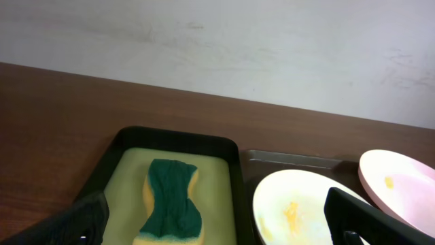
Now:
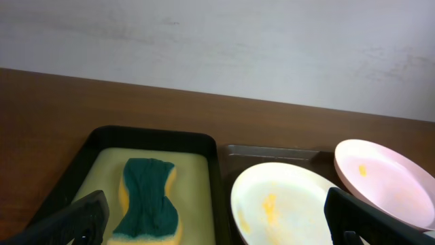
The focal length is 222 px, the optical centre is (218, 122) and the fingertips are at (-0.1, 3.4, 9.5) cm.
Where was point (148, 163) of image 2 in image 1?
[172, 165]
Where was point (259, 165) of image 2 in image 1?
[280, 172]
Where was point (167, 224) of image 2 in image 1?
[191, 227]
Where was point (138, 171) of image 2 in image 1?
[162, 172]
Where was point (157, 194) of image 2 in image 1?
[181, 196]
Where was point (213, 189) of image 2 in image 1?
[235, 194]
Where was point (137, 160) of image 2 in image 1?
[161, 162]
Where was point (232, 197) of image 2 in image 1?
[254, 203]
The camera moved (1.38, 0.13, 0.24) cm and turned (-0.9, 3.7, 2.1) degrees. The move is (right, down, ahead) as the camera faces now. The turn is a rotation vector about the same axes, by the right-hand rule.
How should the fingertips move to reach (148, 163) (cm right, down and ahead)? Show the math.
Match in image 1: (172, 165)
Lens distortion: small
Without the rotation = (172, 165) rotated by (0.9, -3.7, -2.1) degrees = (159, 164)
Shift in x = 159 - 148 = 11 px
Pixels from centre = 159 - 218 = -59 px
Depth = (focal length * move right - pixels from centre * move ahead) / shift = (222 * 1.38 - (-59) * 0.24) / 11 = (306.36 - (-14.16)) / 11 = 320.52 / 11 = 29.1 cm
Right of the camera = (x - centre x) * depth / focal length = (148 - 218) * 29.1 / 222 = -9.2 cm
Down from the camera = (y - centre y) * depth / focal length = (163 - 122) * 29.1 / 222 = 5.4 cm
Offset = (right, down, depth) - fingertips = (-9.2, 5.4, 29.1) - (-0.1, 3.4, 9.5) = (-9.1, 2.0, 19.6) cm
Would the fingertips close on that exact spot? no
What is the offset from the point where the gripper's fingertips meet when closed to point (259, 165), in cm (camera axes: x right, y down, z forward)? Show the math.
Match in image 1: (280, 172)
Lens distortion: small
Without the rotation = (280, 172) rotated by (0.9, -3.7, -2.1) degrees = (266, 166)
Shift in x = 266 - 259 = 7 px, too small to triangulate
Depth ~ 35.0 cm
Right of the camera = (x - centre x) * depth / focal length = (259 - 218) * 35.0 / 222 = 6.5 cm
Down from the camera = (y - centre y) * depth / focal length = (165 - 122) * 35.0 / 222 = 6.8 cm
Offset = (right, down, depth) - fingertips = (6.5, 6.8, 35.0) - (-0.1, 3.4, 9.5) = (6.6, 3.4, 25.5) cm
Would the fingertips close on that exact spot? no
